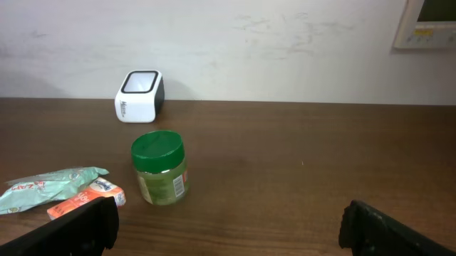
Q: I need to know whether the barcode near (178, 181) is less than 0.5 m from the hand's fingertips. Return a boolean.
A: true
Q: Determine if the end effector, advanced 0.4 m along its pointing direction, would still be short of the jar near (157, 148). Return a boolean.
A: false
Q: How much do the fingers need to go left or right to get in line with the jar near (157, 148)?
A: left: 0.087 m
